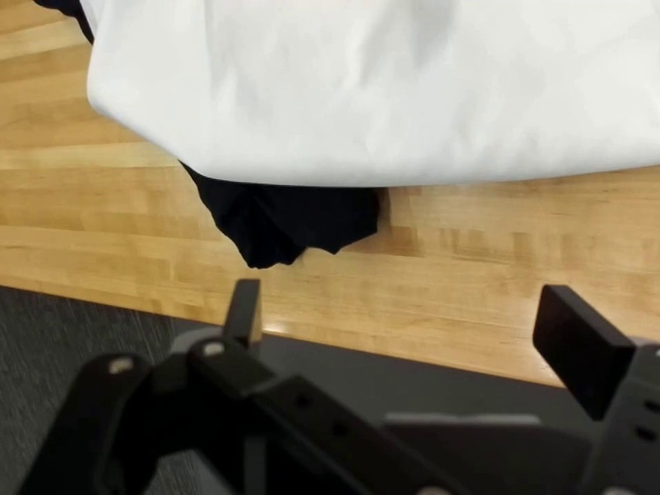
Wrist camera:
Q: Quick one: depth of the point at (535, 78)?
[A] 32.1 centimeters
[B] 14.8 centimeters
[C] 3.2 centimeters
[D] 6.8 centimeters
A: [A] 32.1 centimeters
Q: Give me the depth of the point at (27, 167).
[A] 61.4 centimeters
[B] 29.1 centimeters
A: [A] 61.4 centimeters
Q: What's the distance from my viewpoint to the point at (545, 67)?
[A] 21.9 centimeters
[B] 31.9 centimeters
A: [B] 31.9 centimeters
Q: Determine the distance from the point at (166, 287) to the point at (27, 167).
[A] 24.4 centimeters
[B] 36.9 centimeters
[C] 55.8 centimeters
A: [A] 24.4 centimeters
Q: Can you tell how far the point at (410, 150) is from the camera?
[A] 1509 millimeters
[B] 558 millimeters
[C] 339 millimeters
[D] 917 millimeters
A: [C] 339 millimeters
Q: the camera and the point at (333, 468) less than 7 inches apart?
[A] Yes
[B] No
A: [A] Yes
